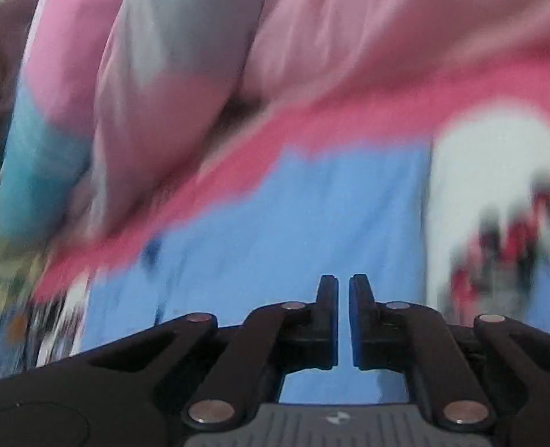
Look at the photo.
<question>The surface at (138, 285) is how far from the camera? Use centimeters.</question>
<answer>43.2cm</answer>
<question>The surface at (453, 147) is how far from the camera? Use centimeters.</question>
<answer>22.6cm</answer>
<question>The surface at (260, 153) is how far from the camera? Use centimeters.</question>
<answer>40.2cm</answer>
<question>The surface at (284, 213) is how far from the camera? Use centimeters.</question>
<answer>29.3cm</answer>
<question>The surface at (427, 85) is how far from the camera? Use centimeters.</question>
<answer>26.4cm</answer>
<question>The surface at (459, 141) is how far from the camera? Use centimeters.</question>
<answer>22.5cm</answer>
